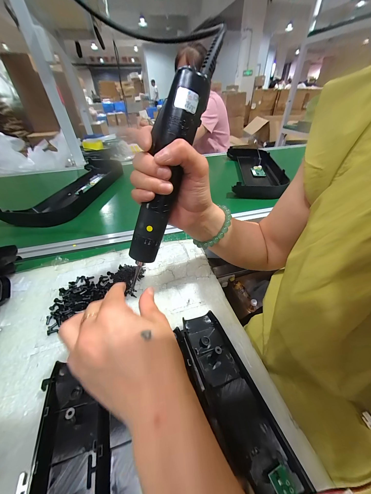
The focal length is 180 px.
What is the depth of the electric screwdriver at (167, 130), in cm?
19.2
